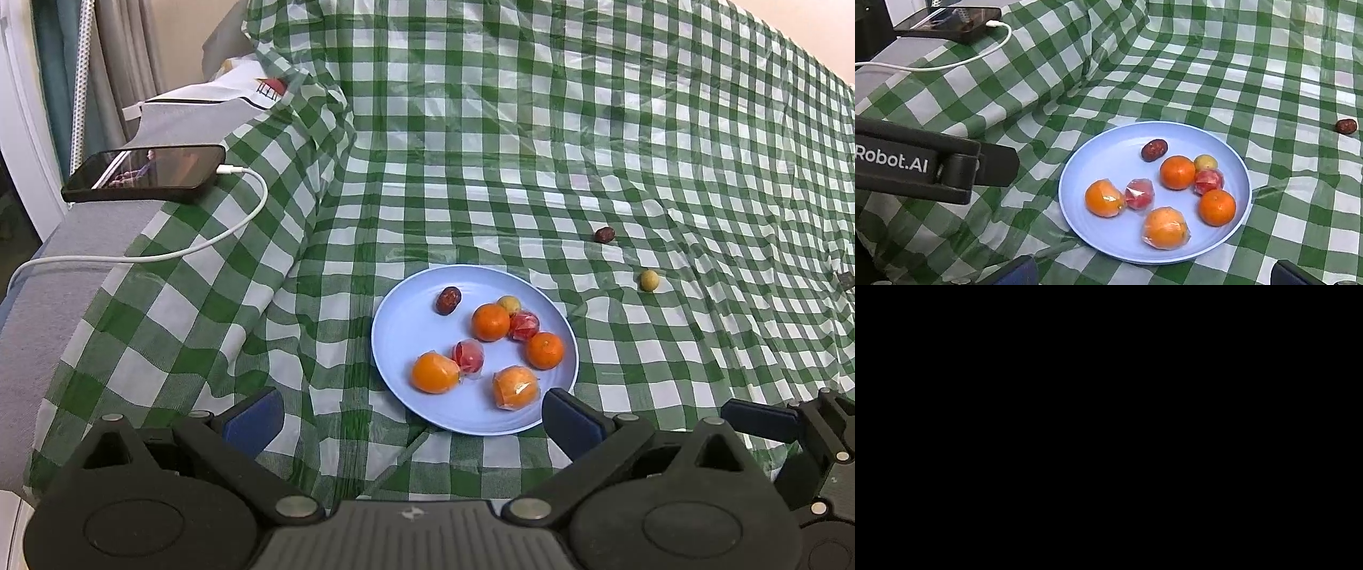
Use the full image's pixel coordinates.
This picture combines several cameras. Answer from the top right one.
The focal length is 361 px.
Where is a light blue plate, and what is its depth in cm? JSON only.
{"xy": [1086, 172], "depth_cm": 39.3}
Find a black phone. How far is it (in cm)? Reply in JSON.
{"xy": [949, 23], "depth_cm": 36.6}
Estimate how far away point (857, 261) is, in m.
0.255
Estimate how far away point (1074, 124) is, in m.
0.464
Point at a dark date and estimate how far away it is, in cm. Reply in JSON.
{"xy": [1347, 127], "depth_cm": 43.5}
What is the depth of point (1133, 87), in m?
0.529
